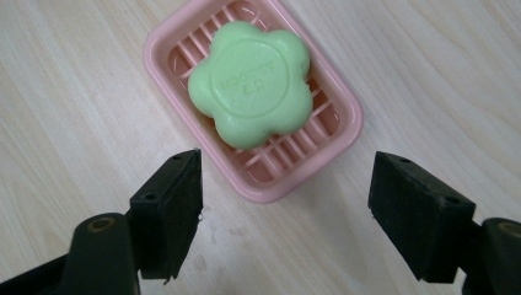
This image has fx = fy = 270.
the pale green flower-shaped soap near 248,89 span across - 5.9 cm
measured depth of the pink soap dish near 264,171 - 16.3 cm
